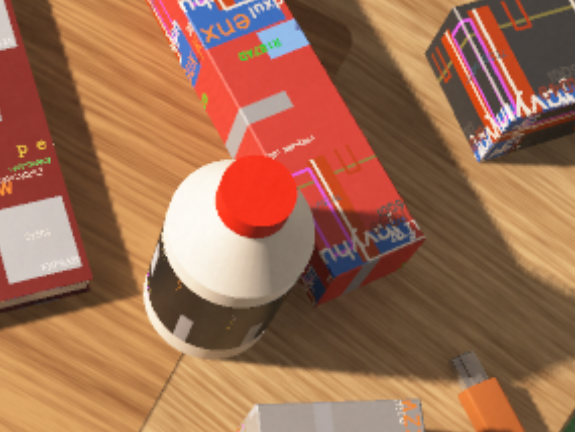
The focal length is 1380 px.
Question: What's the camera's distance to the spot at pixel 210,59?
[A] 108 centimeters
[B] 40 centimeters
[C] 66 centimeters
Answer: C

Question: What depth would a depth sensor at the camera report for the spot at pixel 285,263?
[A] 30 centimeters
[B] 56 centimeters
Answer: B

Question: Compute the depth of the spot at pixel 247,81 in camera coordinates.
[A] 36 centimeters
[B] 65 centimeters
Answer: B

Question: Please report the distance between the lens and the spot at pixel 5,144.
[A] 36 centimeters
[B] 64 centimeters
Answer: B

